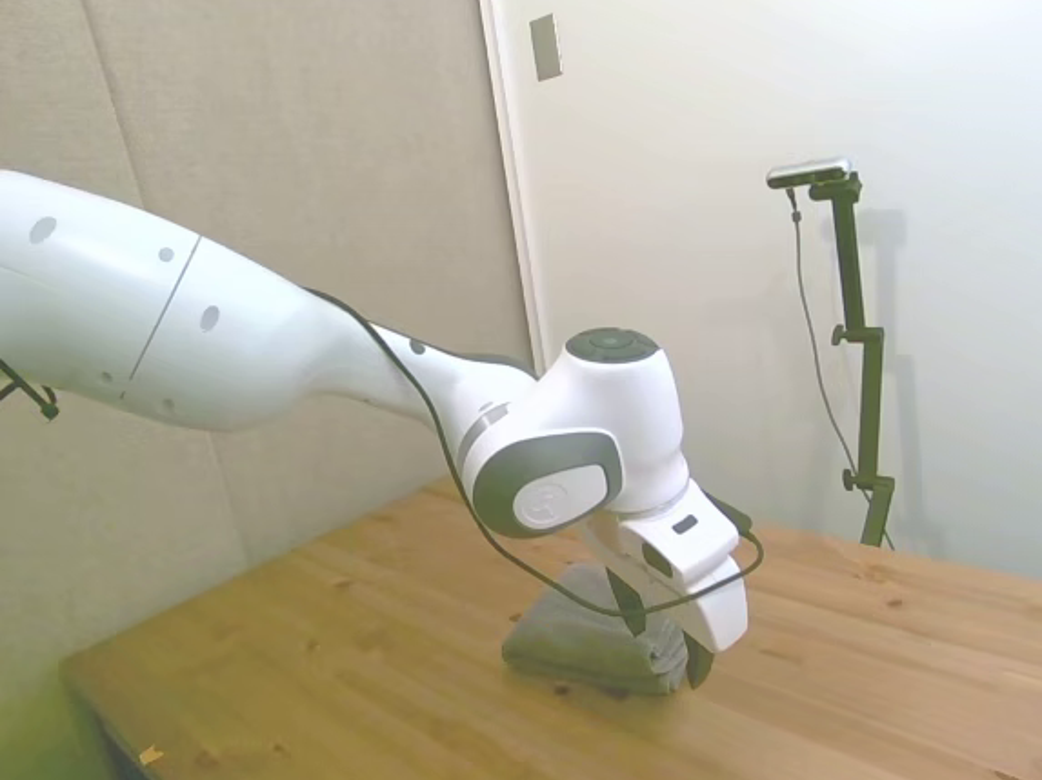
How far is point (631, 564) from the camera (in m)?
0.631
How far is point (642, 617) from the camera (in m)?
0.718
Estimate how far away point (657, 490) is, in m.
0.550
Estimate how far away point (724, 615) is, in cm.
55.1
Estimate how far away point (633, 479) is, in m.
0.540
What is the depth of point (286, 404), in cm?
43.6
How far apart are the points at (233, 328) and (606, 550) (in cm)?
39.6
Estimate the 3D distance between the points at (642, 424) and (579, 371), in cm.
6.1
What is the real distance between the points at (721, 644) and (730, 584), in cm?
5.0
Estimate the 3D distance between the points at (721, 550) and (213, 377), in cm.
36.6
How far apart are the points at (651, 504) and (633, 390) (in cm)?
10.1
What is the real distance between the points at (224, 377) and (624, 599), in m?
0.445
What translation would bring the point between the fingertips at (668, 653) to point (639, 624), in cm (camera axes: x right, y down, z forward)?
-2.6, -2.0, 2.4
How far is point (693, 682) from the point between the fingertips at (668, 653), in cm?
5.0
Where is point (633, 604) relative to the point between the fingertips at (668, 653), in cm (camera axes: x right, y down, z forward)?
-3.3, -4.5, 0.9
